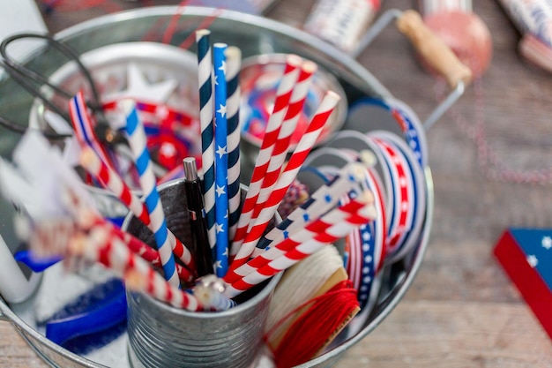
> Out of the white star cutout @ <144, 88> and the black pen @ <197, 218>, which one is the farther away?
The white star cutout
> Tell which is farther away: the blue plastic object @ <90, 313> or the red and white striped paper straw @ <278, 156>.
The blue plastic object
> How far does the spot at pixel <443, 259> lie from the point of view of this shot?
658 mm
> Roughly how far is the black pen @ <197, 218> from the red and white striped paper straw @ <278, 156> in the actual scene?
63 mm
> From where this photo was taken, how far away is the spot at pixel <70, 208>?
361 mm
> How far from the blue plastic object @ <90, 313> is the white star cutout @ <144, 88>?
226 mm
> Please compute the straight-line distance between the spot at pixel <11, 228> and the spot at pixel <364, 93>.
322 mm
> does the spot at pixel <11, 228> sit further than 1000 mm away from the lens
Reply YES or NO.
NO
